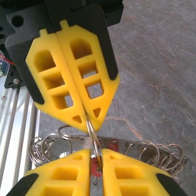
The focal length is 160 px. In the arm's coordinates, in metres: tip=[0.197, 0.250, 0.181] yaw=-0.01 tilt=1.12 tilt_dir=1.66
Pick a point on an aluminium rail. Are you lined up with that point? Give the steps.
Aluminium rail: at (5, 122)
Spot straight below the gripper: (119, 192)
Gap right in the image: about -0.229 m
Gap up in the image: about 0.132 m
Image right, in the arm's axes = (cos(yaw), sin(yaw)) = (cos(-0.01), sin(-0.01)) = (1.000, -0.010)
Image up, in the arm's axes = (-sin(yaw), cos(yaw)) = (0.010, 1.000)
Move = gap right * image right + gap up * image up = -0.229 * (1.000, -0.010) + 0.132 * (0.010, 1.000) = (-0.228, 0.134) m
Goal = tip + move = (0.197, 0.250) + (-0.228, 0.134) = (-0.031, 0.384) m
Length of the move = sqrt((-0.228)^2 + 0.134^2) = 0.264 m
Lined up (within 0.02 m)? 0.264 >= 0.02, so no
